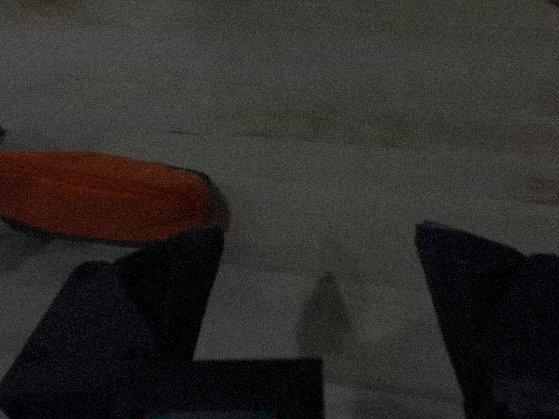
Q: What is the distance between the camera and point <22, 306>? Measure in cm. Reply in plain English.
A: Around 44.9 centimetres.
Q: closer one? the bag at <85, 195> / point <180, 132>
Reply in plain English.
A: The bag at <85, 195> is closer.
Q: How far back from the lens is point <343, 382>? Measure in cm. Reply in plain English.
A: Roughly 36.4 centimetres.
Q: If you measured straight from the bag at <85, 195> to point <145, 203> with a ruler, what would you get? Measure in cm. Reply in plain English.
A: Around 5.0 centimetres, point to point.
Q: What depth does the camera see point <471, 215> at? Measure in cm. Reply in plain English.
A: I'd say 37.8 centimetres.
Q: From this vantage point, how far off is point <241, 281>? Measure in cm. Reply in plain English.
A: The camera is 40.8 centimetres from point <241, 281>.
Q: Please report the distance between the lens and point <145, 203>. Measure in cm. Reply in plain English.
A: It's 36.6 centimetres away.
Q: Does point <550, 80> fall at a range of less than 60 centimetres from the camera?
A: Yes
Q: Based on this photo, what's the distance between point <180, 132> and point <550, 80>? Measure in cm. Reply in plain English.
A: I get 38.4 centimetres.
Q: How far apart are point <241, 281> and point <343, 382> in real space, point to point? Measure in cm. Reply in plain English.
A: 12.8 centimetres or so.
